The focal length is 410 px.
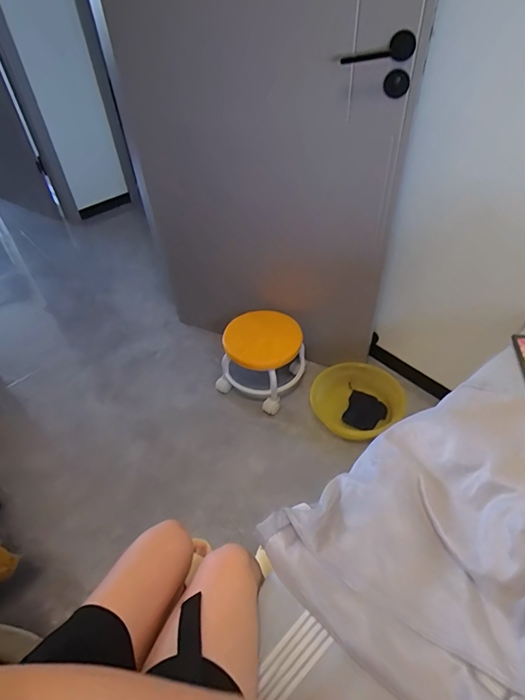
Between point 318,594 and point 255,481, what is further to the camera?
point 255,481

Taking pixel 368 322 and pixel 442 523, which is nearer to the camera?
pixel 442 523

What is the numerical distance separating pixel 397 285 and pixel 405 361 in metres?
0.263

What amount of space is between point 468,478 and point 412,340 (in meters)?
0.849

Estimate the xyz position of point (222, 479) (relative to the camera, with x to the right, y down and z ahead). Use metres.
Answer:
(-0.124, 0.397, 1.247)

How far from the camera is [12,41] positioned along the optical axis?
1.543 metres

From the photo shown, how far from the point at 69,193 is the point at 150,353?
140.1 centimetres

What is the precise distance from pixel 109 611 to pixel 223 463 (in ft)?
2.429

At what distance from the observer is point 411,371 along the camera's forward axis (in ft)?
4.722

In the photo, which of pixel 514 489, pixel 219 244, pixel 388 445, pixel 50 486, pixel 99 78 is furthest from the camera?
pixel 99 78

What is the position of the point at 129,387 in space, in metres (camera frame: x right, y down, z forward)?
(-0.491, 0.138, 1.517)

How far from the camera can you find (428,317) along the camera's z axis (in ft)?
4.545

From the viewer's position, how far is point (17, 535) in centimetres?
118.6

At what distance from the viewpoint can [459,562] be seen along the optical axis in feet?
1.872

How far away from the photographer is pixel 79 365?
1641mm

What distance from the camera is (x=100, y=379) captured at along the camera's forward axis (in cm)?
157.2

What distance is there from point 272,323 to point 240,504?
0.565 meters

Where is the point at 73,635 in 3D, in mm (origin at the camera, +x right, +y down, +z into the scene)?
(-250, 378, 532)

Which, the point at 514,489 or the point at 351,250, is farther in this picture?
the point at 351,250

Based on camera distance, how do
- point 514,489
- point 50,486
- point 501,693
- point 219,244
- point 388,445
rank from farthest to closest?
point 219,244 → point 50,486 → point 388,445 → point 514,489 → point 501,693

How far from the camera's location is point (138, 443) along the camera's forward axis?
137.2 centimetres

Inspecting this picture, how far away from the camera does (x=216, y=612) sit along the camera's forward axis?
0.534 m

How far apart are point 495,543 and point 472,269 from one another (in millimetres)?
952
